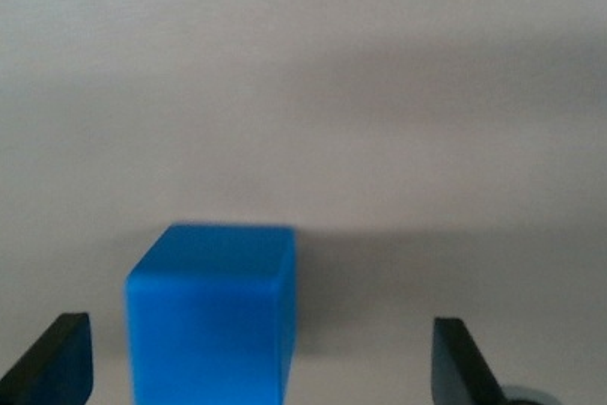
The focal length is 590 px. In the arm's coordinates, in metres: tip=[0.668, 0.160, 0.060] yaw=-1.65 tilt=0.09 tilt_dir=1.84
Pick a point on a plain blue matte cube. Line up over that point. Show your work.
Plain blue matte cube: at (210, 321)
Going straight down, the gripper lands at: (274, 309)
Offset right in the picture ≈ -0.020 m
Offset up in the picture ≈ -0.005 m
Picture right, in the arm's axes = (cos(yaw), sin(yaw)) = (cos(-1.65), sin(-1.65)) = (-0.079, -0.997)
Picture up, in the arm's axes = (-sin(yaw), cos(yaw)) = (0.997, -0.079)
Move = offset right * picture right + offset up * picture up = -0.020 * (-0.079, -0.997) + (-0.005) * (0.997, -0.079) = (-0.003, 0.020) m
New position = tip + move = (0.668, 0.160) + (-0.003, 0.020) = (0.665, 0.180) m
Length of the move = sqrt((-0.003)^2 + 0.020^2) = 0.02022 m
Lined up to begin with (within 0.02 m)? 0.02022 >= 0.02, so no
